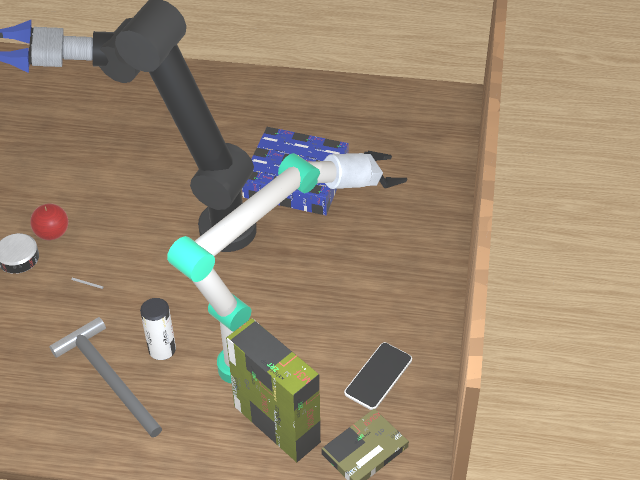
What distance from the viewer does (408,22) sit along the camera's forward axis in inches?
166.00

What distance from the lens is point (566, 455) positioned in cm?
307.1

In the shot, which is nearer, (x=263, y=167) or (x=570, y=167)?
(x=263, y=167)

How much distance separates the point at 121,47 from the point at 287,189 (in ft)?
1.29

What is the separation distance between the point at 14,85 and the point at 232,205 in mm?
742

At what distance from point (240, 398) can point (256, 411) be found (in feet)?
0.14

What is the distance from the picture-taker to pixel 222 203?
2366mm

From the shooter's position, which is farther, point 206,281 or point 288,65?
point 288,65

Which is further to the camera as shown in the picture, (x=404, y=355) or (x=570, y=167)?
(x=570, y=167)

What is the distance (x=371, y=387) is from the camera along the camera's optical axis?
7.359ft

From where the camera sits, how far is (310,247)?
2481mm

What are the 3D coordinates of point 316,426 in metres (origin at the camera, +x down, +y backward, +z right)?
(0.330, -2.122, -0.006)

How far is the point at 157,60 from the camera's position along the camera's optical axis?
214.4 centimetres

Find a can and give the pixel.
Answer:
(158, 328)

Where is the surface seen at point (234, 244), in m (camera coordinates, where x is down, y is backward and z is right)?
(0.009, -2.457, -0.175)

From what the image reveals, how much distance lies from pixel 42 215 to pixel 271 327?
1.750 feet

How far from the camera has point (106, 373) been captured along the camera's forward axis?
2251 mm

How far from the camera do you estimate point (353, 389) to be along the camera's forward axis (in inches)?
88.21
